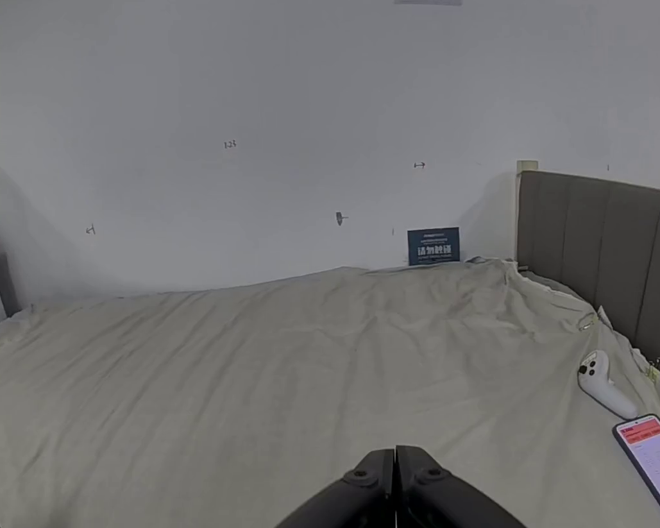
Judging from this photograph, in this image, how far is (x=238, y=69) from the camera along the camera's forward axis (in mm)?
1082

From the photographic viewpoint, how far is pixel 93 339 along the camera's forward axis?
87.6 centimetres

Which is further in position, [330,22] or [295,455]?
[330,22]

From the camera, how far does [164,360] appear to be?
2.401 feet

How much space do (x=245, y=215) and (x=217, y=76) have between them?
0.480 metres

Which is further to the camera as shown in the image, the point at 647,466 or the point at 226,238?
the point at 226,238

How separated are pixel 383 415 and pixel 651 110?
1.518 meters

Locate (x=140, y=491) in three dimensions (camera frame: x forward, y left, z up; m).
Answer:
(0.391, 0.272, -0.291)

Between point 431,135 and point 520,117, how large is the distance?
320 millimetres

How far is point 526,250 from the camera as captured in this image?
966mm

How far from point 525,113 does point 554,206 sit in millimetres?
459

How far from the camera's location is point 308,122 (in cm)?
111.9

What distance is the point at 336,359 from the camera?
2.163 ft

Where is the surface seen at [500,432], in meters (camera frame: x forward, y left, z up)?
(0.404, -0.217, -0.221)

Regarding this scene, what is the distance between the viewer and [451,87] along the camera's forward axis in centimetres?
105.2

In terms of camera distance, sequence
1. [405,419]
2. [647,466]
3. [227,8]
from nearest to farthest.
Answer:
[647,466] < [405,419] < [227,8]

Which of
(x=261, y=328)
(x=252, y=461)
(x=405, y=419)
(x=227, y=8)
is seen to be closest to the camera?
(x=252, y=461)

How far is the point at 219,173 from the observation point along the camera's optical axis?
1.177 meters

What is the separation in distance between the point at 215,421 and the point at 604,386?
1.943 ft

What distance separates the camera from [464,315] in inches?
29.01

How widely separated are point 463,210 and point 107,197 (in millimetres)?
1289

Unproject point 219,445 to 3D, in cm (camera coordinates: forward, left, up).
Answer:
(47.4, 16.9, -25.5)
